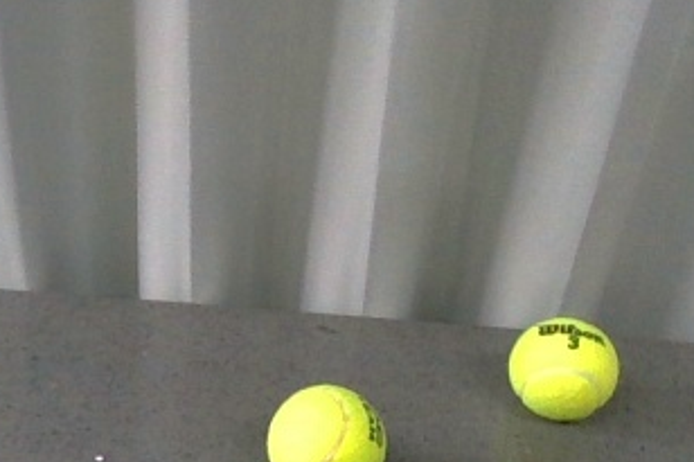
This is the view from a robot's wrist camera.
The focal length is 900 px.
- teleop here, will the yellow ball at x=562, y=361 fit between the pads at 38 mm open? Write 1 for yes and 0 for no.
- 0
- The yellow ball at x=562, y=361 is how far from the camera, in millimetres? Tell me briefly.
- Roughly 580 mm.
